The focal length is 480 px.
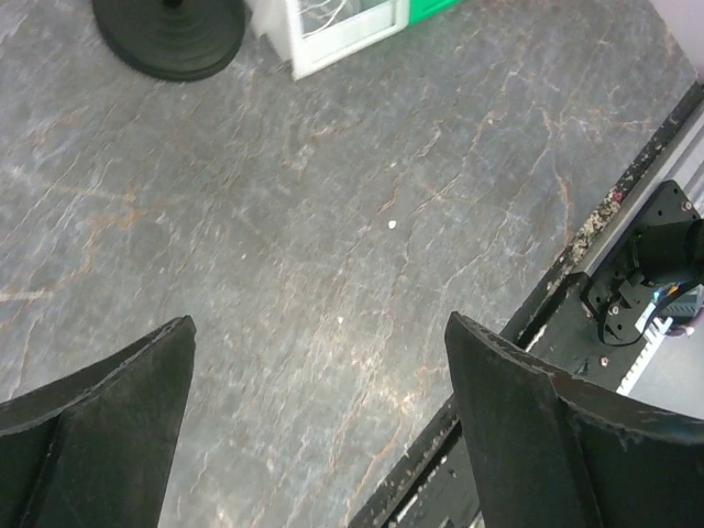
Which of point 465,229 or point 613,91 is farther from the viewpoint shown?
point 613,91

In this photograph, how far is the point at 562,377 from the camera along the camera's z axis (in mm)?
95

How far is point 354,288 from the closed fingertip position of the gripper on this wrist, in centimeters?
26.1

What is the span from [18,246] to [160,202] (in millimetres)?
100

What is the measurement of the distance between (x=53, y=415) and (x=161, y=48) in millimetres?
350

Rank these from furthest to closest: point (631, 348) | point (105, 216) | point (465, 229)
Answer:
point (631, 348), point (465, 229), point (105, 216)

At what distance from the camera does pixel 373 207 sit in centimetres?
42.3

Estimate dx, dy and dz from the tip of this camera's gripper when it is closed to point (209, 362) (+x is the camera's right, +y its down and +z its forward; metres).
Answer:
(-0.099, 0.056, 0.208)

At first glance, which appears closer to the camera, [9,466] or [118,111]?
[9,466]

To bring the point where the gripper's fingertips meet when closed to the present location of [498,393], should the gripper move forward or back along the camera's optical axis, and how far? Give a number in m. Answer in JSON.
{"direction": "back", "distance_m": 0.043}

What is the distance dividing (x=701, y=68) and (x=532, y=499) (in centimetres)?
76.3

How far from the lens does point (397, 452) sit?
0.411m

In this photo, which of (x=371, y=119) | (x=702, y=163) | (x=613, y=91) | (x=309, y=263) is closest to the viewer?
(x=309, y=263)

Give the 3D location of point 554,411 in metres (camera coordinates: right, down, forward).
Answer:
(0.034, 0.025, 0.081)

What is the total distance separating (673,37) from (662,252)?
0.303 meters

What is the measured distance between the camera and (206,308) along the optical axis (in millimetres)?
360

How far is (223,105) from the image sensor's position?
37.9 cm

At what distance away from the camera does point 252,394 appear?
36.8 centimetres

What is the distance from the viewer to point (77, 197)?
332 mm

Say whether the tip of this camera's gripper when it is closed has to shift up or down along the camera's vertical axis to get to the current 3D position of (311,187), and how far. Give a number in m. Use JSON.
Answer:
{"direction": "up", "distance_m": 0.085}

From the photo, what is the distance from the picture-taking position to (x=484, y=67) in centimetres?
48.6

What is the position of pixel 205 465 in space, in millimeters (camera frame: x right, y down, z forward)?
(-111, 152, 349)

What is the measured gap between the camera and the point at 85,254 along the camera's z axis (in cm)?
33.1

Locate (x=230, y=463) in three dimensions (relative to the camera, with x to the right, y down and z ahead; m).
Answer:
(-0.093, 0.153, 0.356)

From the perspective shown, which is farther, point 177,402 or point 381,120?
point 381,120

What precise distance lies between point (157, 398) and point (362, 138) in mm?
351

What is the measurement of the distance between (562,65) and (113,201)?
47.9cm
